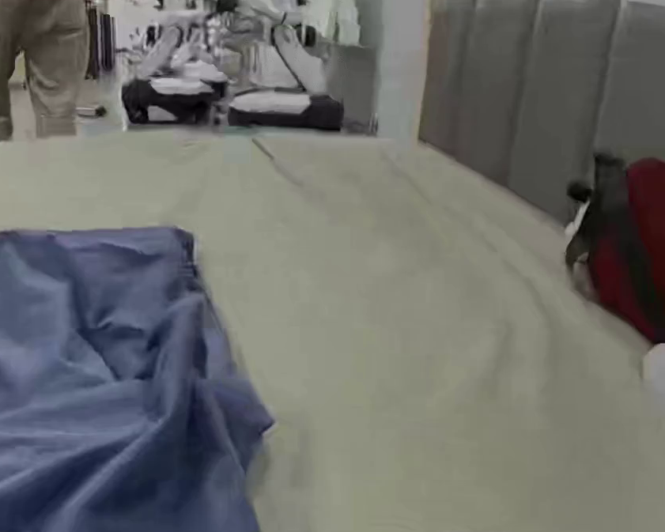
What depth does the camera see the point at (264, 329) at in mm? No need to be exact. Answer in JSON.

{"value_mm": 295}

Could you estimate how far the point at (492, 47) is from the camera in mm? No need to be exact. Answer in JSON.

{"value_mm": 730}

Is the point at (171, 308) more in the foreground than the point at (100, 160)? Answer in JSON.

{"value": true}

From this vantage point, how far off is the point at (168, 99) in mm? No need to be exact. Answer in JSON.

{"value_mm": 3126}

Which lies at the greater depth: the point at (299, 20) or the point at (57, 302)? Answer in JSON.

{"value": "point at (299, 20)"}

